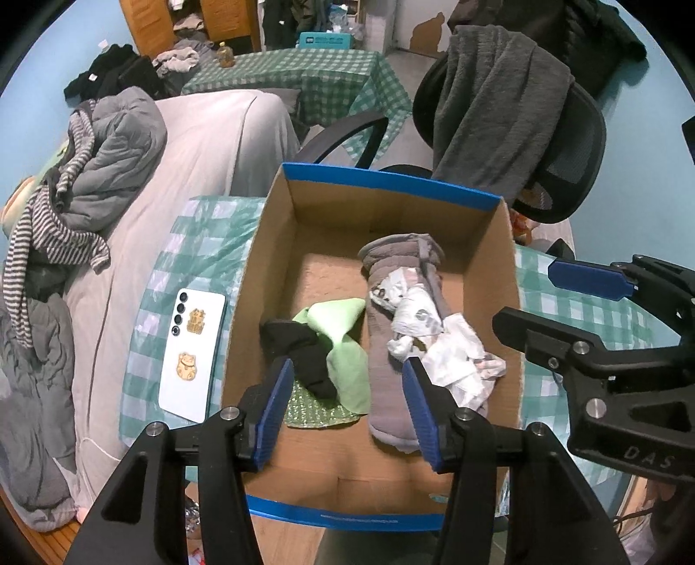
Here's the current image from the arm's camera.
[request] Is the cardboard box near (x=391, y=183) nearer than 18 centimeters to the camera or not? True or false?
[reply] false
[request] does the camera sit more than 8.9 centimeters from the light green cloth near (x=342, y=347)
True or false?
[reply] true
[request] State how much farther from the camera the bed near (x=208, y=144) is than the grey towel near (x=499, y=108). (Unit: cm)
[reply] 31.8 centimeters
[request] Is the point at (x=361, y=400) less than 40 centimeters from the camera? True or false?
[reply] true
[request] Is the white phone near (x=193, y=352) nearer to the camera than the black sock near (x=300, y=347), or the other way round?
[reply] the black sock
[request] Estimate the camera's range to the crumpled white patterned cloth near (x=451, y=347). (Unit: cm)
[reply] 18.6 centimeters
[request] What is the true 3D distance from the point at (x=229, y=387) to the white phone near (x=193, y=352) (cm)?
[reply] 13.5 centimeters
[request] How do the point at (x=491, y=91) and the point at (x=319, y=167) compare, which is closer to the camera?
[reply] the point at (x=319, y=167)
